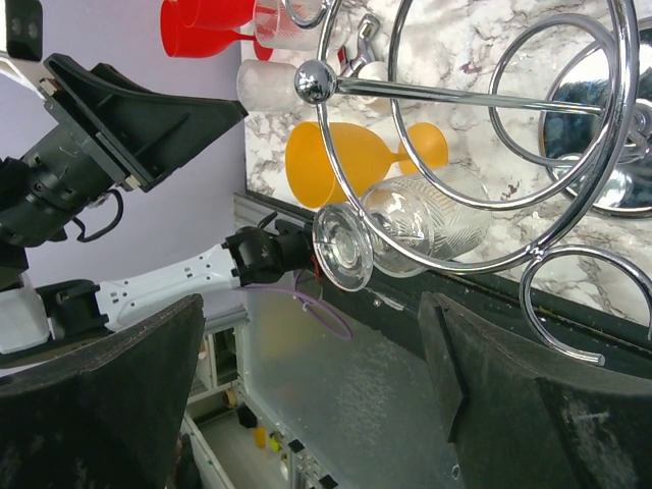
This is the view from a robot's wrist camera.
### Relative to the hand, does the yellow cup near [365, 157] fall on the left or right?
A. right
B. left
A. right

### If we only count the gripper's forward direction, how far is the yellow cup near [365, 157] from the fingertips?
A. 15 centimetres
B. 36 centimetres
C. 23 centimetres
C. 23 centimetres

